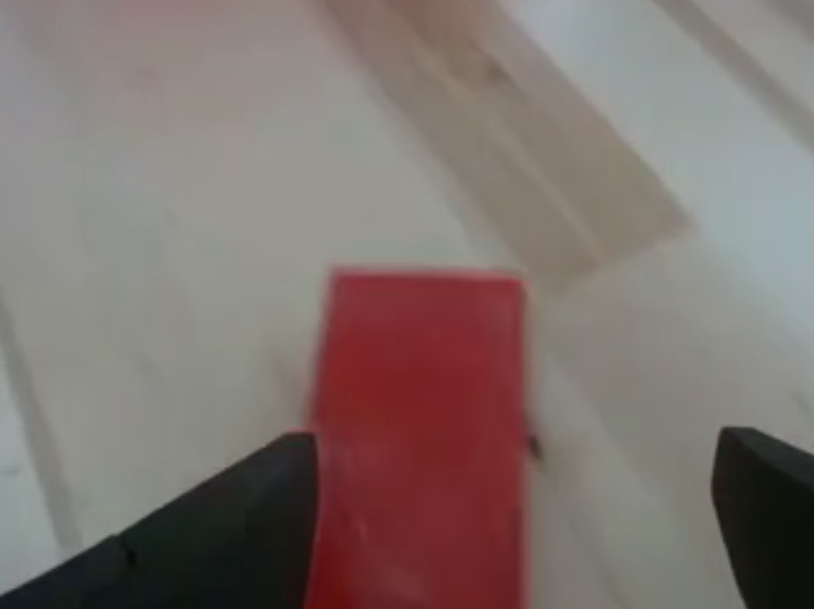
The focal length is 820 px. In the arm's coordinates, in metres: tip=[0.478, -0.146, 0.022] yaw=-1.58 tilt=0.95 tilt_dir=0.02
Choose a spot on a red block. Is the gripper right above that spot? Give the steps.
Red block: pixel (415, 463)
Where the gripper would land: (524, 512)
Gap right in the image ≈ -0.016 m
Gap up in the image ≈ 0.008 m
Image right, in the arm's axes = (cos(yaw), sin(yaw)) = (cos(-1.58), sin(-1.58)) = (-0.009, -1.000)
Image up, in the arm's axes = (-sin(yaw), cos(yaw)) = (1.000, -0.009)
Move = gap right · image right + gap up · image up = -0.016 · (-0.009, -1.000) + 0.008 · (1.000, -0.009) = (0.008, 0.016) m
Target = tip + move = (0.478, -0.146) + (0.008, 0.016) = (0.486, -0.130) m
Distance to move = √(0.008² + 0.016²) = 0.018 m
Lined up (within 0.02 m)? 0.018 < 0.02, so yes
